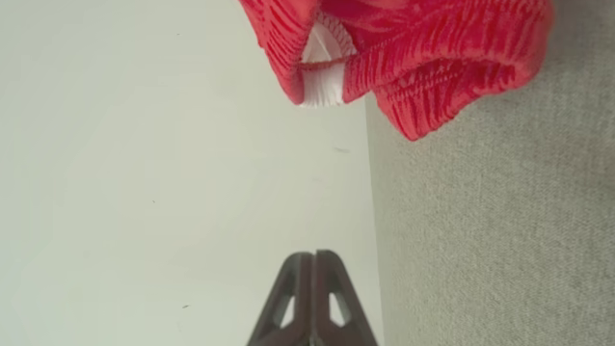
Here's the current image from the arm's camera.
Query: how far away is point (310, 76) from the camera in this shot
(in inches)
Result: 5.6 in or so.
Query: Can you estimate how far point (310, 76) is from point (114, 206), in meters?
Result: It comes to 0.422 m.
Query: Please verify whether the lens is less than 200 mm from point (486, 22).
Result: yes
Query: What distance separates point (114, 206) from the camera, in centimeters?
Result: It's roughly 50.6 cm from the lens.
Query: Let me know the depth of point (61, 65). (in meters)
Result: Depth: 0.473 m.
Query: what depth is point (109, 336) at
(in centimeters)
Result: That's 54.3 cm.
